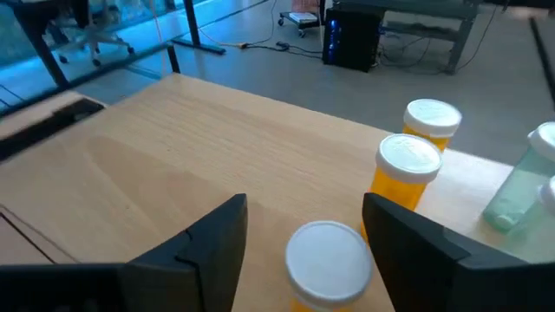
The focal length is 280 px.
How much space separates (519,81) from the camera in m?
2.33

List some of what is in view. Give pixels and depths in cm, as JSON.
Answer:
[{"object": "shelf", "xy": [173, 138], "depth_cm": 22.7}, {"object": "orange bottles", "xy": [406, 173], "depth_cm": 11.8}]

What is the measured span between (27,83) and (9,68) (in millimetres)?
414

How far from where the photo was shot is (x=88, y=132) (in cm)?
23.6

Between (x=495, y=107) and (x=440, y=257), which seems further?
(x=495, y=107)

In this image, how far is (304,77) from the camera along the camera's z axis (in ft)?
7.98

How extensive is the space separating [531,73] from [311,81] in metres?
1.95

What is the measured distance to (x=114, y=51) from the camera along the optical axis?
2842 millimetres

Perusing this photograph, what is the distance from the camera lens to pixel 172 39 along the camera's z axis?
3.10 meters

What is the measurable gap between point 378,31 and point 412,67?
520 millimetres

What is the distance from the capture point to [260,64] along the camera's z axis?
2.64m

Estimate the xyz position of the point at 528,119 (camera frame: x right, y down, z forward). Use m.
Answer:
(1.706, -0.257, 1.938)

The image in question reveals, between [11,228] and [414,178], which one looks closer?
[414,178]

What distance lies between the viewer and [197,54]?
9.355 feet

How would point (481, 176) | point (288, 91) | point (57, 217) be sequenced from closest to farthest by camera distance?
point (57, 217), point (481, 176), point (288, 91)

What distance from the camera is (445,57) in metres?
2.69

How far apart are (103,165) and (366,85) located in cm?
234.3

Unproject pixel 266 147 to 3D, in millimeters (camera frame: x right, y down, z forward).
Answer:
(-13, -6, 219)
